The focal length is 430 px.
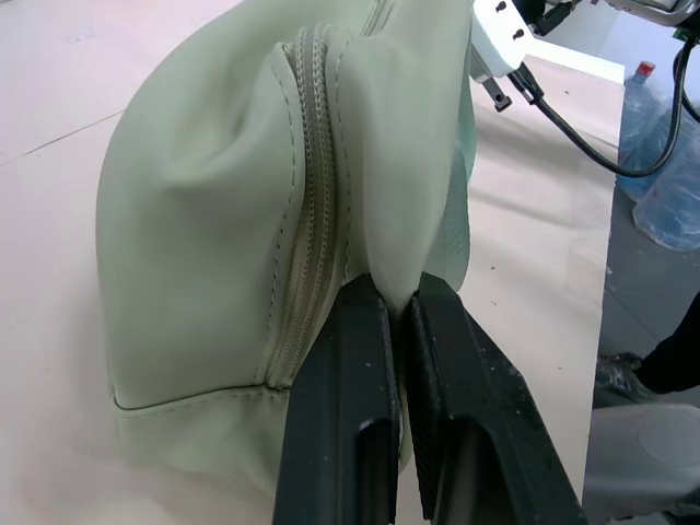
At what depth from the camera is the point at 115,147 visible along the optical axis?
96mm

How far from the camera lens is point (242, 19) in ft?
0.351

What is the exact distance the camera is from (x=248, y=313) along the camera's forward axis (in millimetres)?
98

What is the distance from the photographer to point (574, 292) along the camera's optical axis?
278mm

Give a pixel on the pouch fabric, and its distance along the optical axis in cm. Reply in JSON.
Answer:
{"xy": [219, 219], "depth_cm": 8.9}

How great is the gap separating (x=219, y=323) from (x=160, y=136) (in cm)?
4.3

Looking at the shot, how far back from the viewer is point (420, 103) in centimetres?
8.4

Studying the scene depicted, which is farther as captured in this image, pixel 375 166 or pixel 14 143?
pixel 14 143

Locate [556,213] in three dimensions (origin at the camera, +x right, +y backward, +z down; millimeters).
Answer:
(159, -333, -39)

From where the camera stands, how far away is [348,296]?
7.6cm

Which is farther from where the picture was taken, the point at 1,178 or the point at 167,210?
the point at 1,178

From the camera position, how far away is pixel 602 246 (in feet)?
1.036

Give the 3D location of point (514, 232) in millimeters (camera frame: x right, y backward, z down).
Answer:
(117, -308, -22)

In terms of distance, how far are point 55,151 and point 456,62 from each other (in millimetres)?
286

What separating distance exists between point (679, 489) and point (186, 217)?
1.410 ft

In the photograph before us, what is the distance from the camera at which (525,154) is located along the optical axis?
0.385 metres

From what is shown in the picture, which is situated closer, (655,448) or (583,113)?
(655,448)

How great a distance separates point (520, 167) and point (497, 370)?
34.3 centimetres
